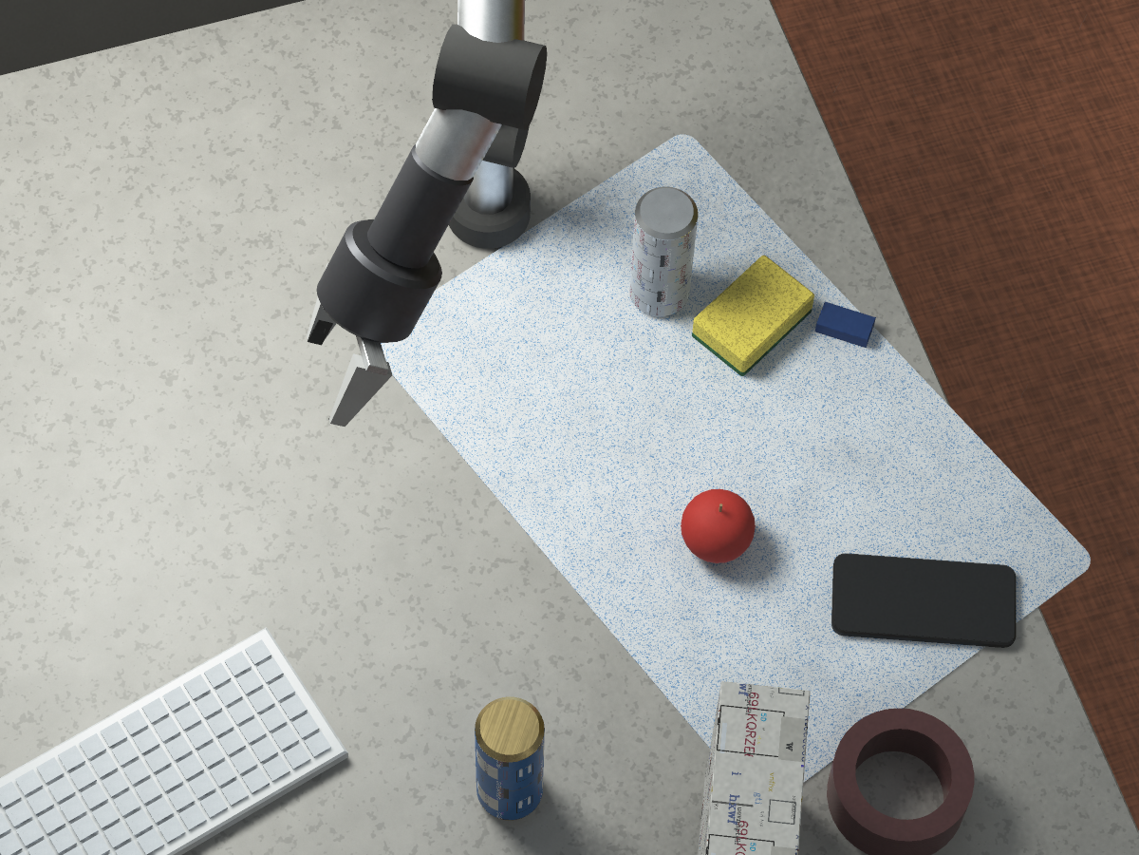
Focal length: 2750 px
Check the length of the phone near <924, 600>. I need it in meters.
0.15
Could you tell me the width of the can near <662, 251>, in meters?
0.05
